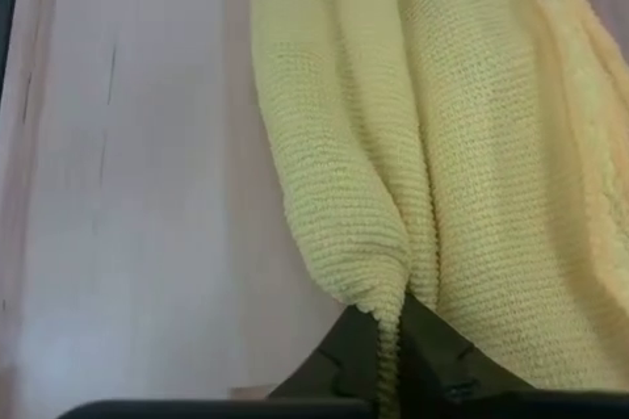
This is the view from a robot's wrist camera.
1. In which lateral direction, left or right, does the yellow towel at (497, 189) sit relative to the gripper?
right
2. How far above or below the gripper's pointing line does the yellow towel at (497, 189) sit in the in-hand camera? Answer in centimetres. Digits only. Use signs: + is up.
+3.0
3. Forward distance along the tool axis, fingertips to the yellow towel at (497, 189)? Answer in centimetres. Digits only.
0.7
